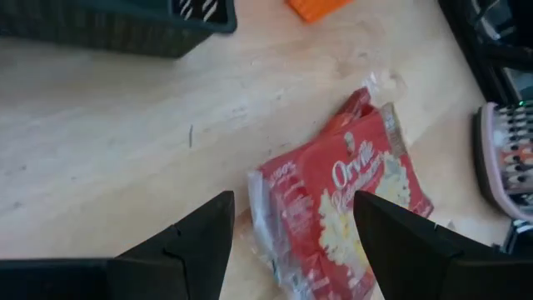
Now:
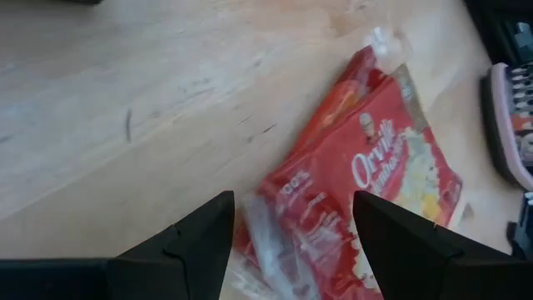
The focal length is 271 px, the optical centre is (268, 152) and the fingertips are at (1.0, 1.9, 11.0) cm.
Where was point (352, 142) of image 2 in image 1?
[335, 152]
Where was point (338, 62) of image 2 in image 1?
[340, 98]
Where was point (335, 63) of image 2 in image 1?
[337, 99]
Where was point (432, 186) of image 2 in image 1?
[403, 201]
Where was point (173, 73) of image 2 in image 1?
[221, 103]
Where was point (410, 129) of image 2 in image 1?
[388, 153]
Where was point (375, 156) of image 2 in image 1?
[353, 166]
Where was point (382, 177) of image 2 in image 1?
[357, 184]
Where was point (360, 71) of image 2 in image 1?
[356, 106]
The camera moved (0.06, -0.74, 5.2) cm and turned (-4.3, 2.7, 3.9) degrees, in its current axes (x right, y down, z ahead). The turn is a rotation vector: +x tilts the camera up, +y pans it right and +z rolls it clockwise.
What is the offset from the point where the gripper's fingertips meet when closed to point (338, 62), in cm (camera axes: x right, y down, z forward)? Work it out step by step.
Match in image 1: (340, 98)
Lens distortion: small
With the camera's turn undone = (340, 98) rotated by (4.3, -2.7, -3.9) degrees = (323, 73)
Shift in x = 323 - 338 = -15 px
Pixels from centre = 323 - 268 = 55 px
Depth = (focal length · move right - pixels from centre · move ahead) / shift = (271 · 0.06 - 55 · 5.2) / (-15) = (16.26 - 286) / (-15) = -269.74 / (-15) = 18.0 cm
Right of the camera = (x - centre x) · depth / focal length = (338 - 268) · 18.0 / 271 = 4.6 cm
Down from the camera = (y - centre y) · depth / focal length = (62 - 152) · 18.0 / 271 = -6.0 cm
Offset = (right, down, depth) - fingertips = (4.6, -6.0, 18.0) - (1.0, 1.9, 11.0) = (3.6, -7.9, 7.0) cm
Is that point where the fingertips would close? no
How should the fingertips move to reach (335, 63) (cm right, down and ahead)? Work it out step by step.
Match in image 1: (337, 99)
Lens distortion: small, but the parallax is too slight for a reliable depth
Depth ≈ 18.4 cm
Right of the camera = (x - centre x) · depth / focal length = (335 - 268) · 18.4 / 271 = 4.5 cm
Down from the camera = (y - centre y) · depth / focal length = (63 - 152) · 18.4 / 271 = -6.0 cm
Offset = (right, down, depth) - fingertips = (4.5, -6.0, 18.4) - (1.0, 1.9, 11.0) = (3.5, -7.9, 7.4) cm
Is that point where the fingertips would close? no
